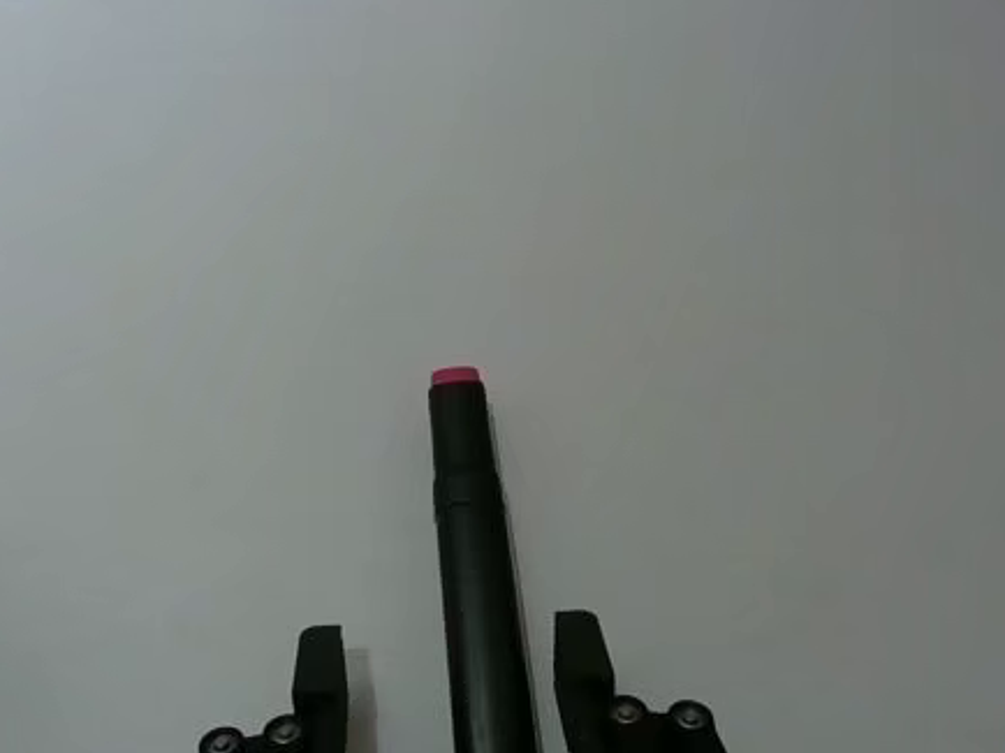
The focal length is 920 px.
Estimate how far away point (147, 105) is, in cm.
30.7
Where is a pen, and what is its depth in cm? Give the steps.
Location: (468, 550)
Edge pixels: (443, 610), (519, 603)
Size in the image = √((519 - 443)² + (610 - 603)²) = 76 px
Actual size ≈ 1.6 cm
Distance = focal length · actual size / size in the image = 920 · 1.6 / 76 = 19.4 cm
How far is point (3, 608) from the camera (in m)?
0.22
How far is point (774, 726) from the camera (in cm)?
19.6
